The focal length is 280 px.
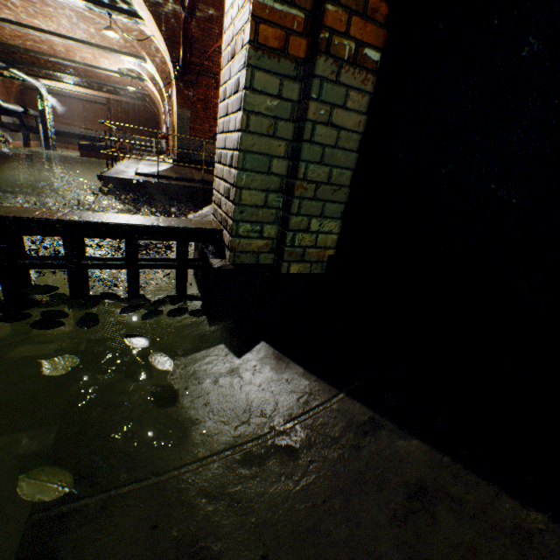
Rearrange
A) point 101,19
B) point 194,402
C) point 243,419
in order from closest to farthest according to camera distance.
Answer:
point 243,419 < point 194,402 < point 101,19

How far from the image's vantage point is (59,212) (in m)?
1.61

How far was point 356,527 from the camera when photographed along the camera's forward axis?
804mm

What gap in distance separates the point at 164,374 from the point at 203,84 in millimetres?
10955

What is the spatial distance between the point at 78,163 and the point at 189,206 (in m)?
36.4

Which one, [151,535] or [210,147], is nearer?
[151,535]

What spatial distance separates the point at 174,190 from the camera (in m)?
8.37

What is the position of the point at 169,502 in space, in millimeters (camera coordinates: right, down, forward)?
(-353, 709, 892)

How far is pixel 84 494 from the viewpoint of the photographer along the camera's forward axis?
0.89 meters

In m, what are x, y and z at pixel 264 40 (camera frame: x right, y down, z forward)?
(-0.07, -1.14, 1.33)

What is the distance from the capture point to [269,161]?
5.13 ft

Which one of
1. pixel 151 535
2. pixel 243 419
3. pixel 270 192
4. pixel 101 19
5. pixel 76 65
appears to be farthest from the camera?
pixel 76 65

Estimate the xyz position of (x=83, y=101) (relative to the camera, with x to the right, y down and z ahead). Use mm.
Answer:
(-24094, -21840, 34344)

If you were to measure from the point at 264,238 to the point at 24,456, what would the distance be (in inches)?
57.3

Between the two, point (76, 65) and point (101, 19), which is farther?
point (76, 65)

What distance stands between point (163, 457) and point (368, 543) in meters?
0.72

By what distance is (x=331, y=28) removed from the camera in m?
1.27

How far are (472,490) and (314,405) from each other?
21.5 inches

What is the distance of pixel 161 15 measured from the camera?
25.2ft

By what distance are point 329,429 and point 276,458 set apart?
223 mm

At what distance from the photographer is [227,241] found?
1739 millimetres

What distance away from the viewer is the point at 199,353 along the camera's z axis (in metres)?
1.53

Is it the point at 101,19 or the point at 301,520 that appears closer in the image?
the point at 301,520
